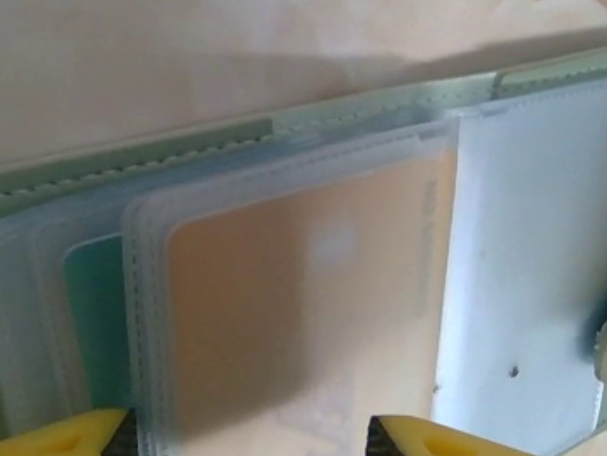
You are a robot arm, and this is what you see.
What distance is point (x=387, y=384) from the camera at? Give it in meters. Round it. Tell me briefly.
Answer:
The depth of point (x=387, y=384) is 0.13 meters.
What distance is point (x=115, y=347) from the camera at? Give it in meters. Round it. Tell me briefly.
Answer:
The depth of point (x=115, y=347) is 0.10 meters.
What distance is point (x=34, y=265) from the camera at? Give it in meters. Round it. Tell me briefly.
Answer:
The depth of point (x=34, y=265) is 0.09 meters.
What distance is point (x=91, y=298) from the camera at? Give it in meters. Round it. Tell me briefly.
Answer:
The depth of point (x=91, y=298) is 0.09 meters.
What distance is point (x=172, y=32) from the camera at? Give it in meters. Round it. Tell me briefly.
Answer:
The depth of point (x=172, y=32) is 0.09 meters.
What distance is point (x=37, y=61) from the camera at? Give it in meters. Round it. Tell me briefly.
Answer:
The depth of point (x=37, y=61) is 0.08 meters.
